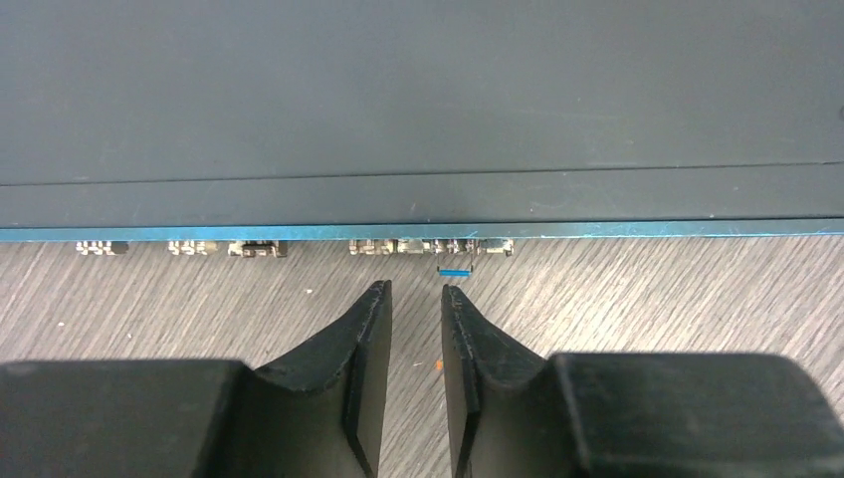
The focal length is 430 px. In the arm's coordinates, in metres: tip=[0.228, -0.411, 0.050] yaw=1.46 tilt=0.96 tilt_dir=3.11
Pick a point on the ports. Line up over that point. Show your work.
Ports: at (428, 246)
Spot straight below the gripper: (423, 290)
Gap right in the picture ≈ 0.005 m
Gap up in the picture ≈ 0.016 m
Picture right, in the arm's axes = (cos(yaw), sin(yaw)) = (cos(1.46), sin(1.46)) = (0.111, 0.994)
Picture up, in the arm's axes = (-sin(yaw), cos(yaw)) = (-0.994, 0.111)
Move = gap right × picture right + gap up × picture up = 0.005 × (0.111, 0.994) + 0.016 × (-0.994, 0.111) = (-0.015, 0.007) m
New position = tip + move = (0.228, -0.411) + (-0.015, 0.007) = (0.213, -0.404) m
Distance to move = √((-0.015)² + 0.007²) = 0.017 m
Already lined up (within 0.02 m)? 0.017 < 0.02, so yes
